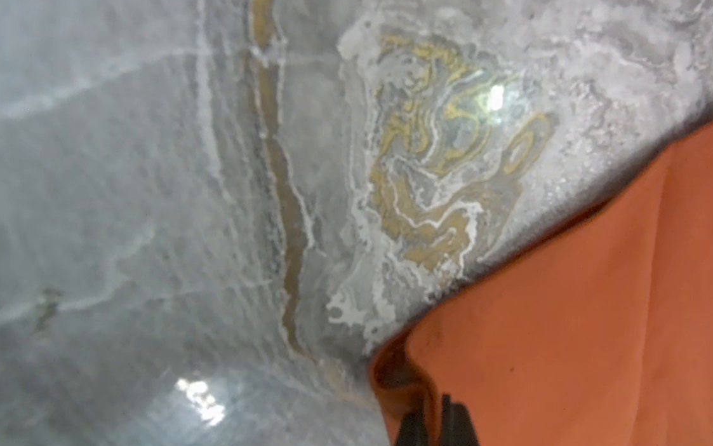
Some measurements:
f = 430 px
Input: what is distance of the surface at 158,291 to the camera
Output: 81 millimetres
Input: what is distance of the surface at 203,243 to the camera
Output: 80 millimetres
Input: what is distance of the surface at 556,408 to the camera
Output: 141 millimetres
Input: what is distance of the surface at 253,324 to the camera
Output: 89 millimetres
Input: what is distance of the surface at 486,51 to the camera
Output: 82 millimetres
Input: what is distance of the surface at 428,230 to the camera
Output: 96 millimetres
